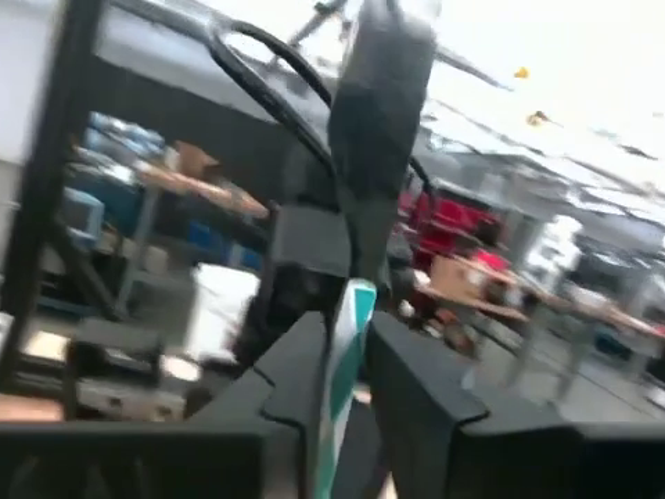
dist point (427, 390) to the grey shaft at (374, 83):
0.3 ft
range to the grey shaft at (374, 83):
0.4 ft
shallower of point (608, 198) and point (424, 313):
point (424, 313)
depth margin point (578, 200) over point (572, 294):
3.8 ft
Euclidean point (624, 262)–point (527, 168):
4.4 ft
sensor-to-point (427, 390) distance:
0.2 ft
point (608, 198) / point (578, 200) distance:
0.9 ft
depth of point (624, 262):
15.4 ft
